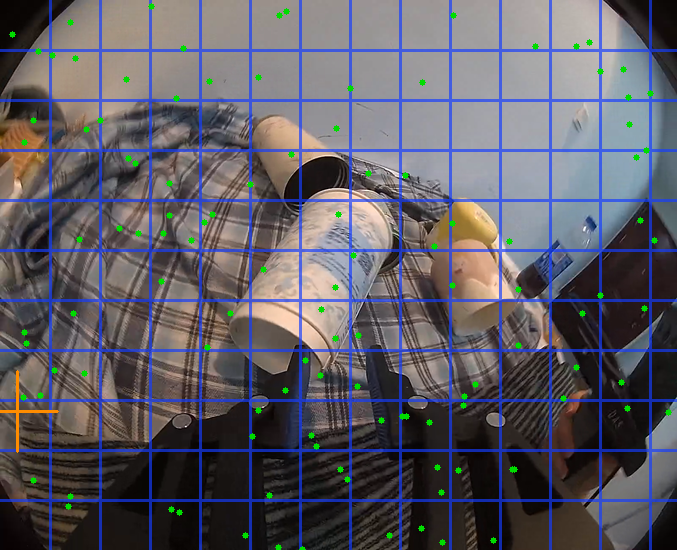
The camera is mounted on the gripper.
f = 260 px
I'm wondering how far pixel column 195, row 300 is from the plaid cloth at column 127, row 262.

3.0 inches

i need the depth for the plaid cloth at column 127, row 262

6.6 inches

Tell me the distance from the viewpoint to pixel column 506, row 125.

19.0 inches

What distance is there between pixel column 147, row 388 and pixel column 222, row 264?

4.9 inches

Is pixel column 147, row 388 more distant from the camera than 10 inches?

no

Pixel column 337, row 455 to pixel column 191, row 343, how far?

5.0 inches

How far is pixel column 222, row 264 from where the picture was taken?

8.4 inches

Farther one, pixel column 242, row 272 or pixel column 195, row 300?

pixel column 242, row 272

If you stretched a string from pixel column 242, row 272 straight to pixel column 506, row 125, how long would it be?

28.4 inches

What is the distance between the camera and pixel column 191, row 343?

6.4 inches

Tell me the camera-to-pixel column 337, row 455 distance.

5.6 inches

